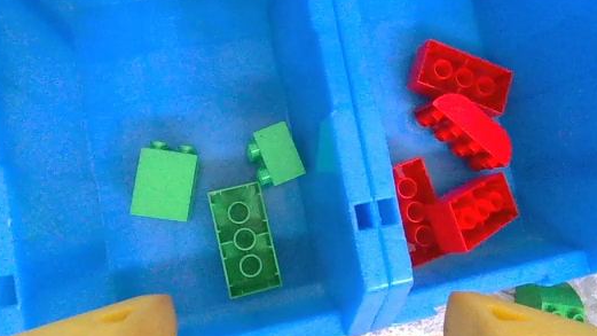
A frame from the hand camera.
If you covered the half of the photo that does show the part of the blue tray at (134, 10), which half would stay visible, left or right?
right
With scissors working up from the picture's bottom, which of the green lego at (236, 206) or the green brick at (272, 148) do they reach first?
the green lego
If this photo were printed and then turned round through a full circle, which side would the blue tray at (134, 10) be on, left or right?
left
